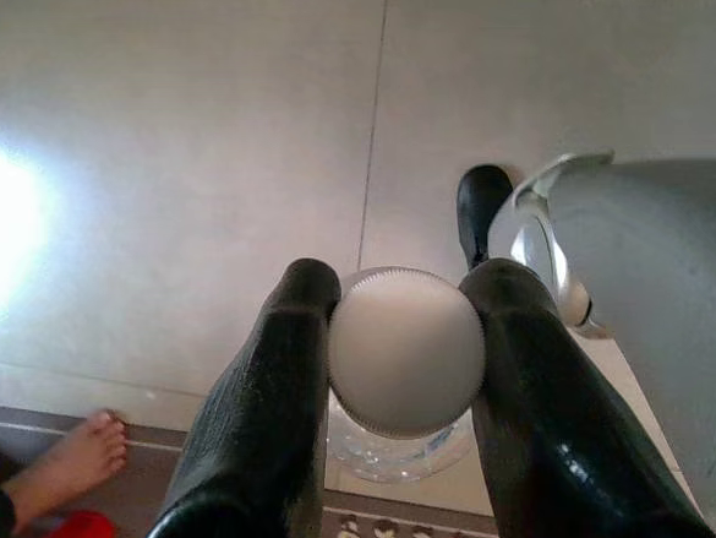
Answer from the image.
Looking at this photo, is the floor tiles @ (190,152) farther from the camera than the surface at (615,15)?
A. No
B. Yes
B
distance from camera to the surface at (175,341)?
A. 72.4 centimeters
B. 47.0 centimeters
A
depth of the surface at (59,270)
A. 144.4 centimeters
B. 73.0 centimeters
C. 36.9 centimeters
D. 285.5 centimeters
B
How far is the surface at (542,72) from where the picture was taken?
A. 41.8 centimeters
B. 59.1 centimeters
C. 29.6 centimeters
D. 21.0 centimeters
B
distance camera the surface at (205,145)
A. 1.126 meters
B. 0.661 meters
B
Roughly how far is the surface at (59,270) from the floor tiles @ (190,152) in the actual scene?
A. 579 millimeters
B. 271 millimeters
B
